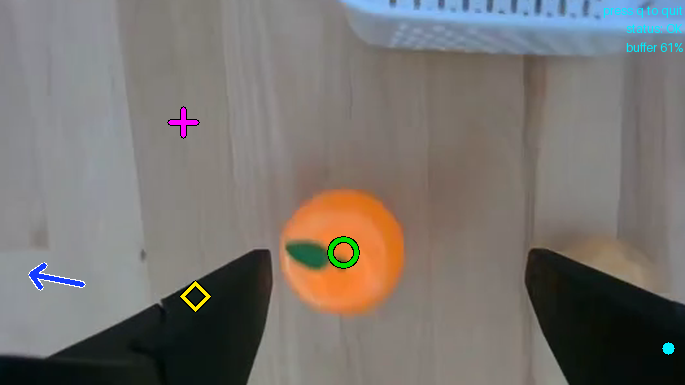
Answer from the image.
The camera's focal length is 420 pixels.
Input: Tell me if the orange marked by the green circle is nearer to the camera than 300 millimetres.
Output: Yes
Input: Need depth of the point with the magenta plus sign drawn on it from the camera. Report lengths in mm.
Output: 204 millimetres or so.
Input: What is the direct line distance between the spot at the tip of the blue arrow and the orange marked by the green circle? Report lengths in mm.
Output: They're about 166 millimetres apart.
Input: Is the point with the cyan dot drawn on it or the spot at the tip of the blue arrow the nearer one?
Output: The nearer one is the point with the cyan dot drawn on it.
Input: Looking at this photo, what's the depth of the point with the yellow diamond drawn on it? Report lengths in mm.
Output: Approximately 78 millimetres.
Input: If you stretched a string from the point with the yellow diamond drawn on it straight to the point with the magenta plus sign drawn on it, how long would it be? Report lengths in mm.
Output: Looks like 145 millimetres.
